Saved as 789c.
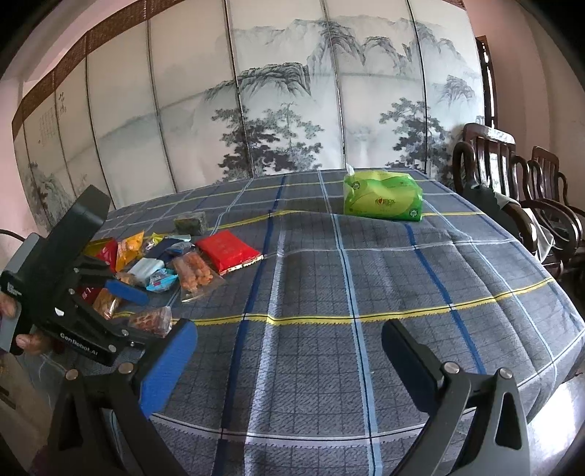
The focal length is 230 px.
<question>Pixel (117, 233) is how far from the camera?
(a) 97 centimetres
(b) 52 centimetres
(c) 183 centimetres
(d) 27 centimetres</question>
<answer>b</answer>
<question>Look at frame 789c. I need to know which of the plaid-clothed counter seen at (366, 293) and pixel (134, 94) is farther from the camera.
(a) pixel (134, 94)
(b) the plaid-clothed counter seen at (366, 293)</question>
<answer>a</answer>
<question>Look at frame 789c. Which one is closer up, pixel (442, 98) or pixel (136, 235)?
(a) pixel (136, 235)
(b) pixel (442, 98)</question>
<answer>a</answer>
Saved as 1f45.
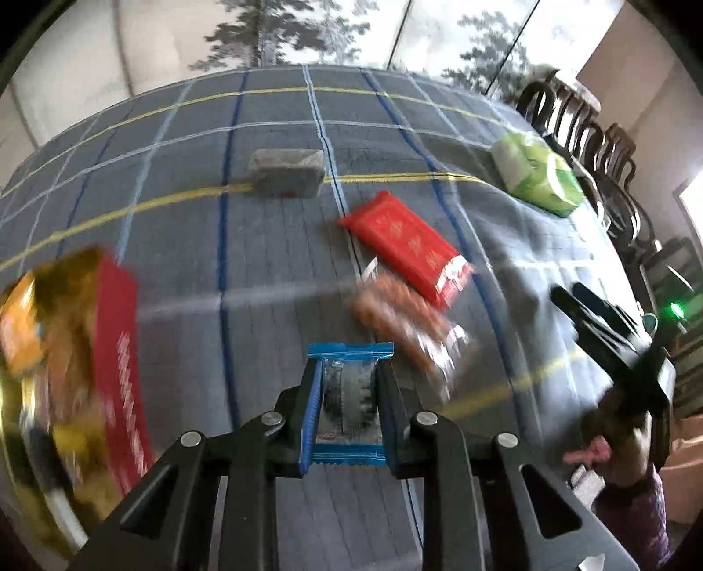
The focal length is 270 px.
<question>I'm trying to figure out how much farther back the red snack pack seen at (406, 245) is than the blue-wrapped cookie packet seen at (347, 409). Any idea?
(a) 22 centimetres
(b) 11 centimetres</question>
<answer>b</answer>
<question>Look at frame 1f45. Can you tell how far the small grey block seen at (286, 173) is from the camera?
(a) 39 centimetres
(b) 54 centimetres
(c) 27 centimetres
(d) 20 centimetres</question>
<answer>d</answer>
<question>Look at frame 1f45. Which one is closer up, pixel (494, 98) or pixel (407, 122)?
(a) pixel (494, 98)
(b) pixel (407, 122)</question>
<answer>b</answer>
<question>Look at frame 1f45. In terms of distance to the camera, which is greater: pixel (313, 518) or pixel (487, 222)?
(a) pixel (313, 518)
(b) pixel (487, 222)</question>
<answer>b</answer>
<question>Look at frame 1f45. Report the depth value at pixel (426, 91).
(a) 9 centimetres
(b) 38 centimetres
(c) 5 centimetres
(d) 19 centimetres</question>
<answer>b</answer>
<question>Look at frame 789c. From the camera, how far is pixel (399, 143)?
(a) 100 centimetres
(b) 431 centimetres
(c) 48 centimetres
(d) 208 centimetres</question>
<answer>a</answer>
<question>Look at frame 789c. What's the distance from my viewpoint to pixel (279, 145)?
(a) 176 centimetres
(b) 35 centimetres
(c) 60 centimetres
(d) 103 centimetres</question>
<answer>d</answer>
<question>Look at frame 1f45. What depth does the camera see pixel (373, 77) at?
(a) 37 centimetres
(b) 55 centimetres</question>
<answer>a</answer>
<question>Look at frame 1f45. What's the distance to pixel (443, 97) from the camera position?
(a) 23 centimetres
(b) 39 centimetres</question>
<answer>b</answer>
